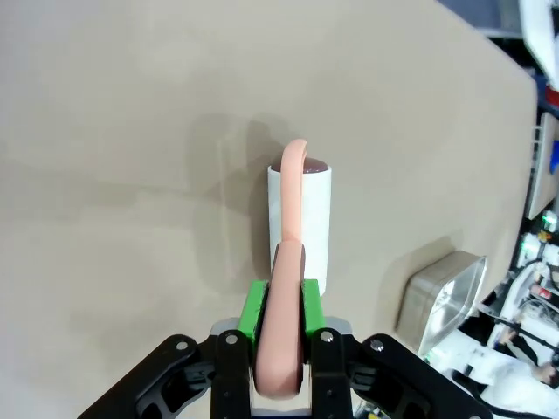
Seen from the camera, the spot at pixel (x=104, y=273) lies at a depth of 189 millimetres.
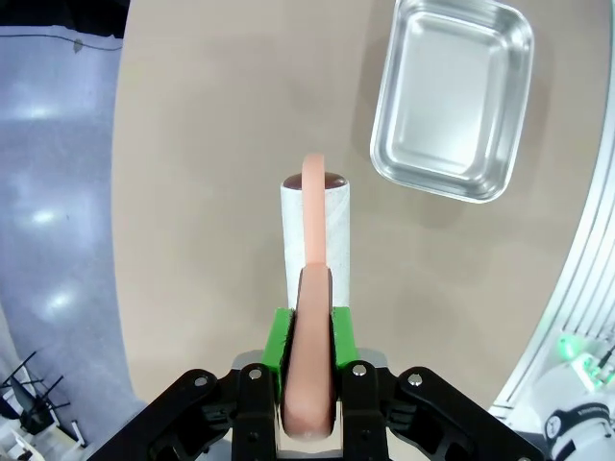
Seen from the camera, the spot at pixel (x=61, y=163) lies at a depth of 1632 millimetres.
